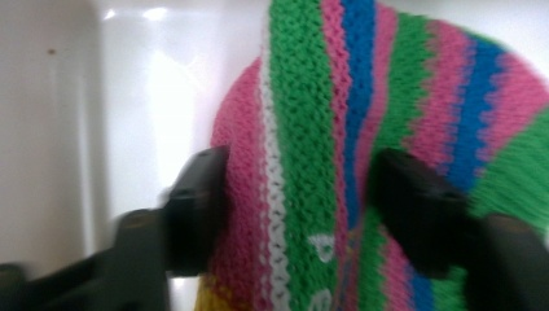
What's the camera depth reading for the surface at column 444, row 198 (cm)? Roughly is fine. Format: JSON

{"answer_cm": 7}

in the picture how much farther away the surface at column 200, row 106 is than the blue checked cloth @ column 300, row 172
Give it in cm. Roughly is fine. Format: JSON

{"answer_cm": null}

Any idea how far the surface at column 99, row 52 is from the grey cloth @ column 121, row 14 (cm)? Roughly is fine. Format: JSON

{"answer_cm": null}

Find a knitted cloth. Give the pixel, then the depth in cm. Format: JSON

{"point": [389, 117], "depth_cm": 9}

